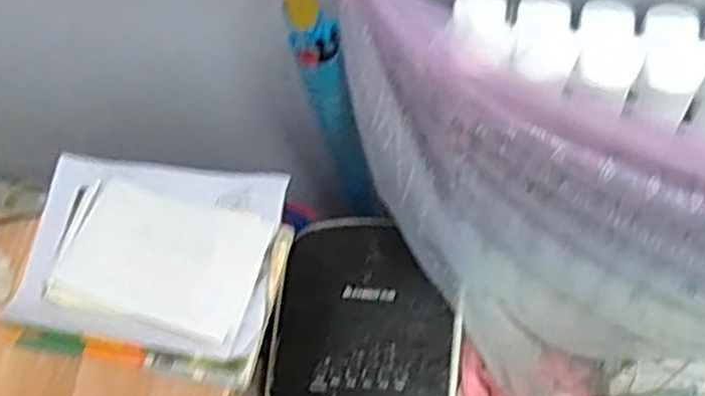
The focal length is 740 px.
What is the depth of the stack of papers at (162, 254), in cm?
78.9
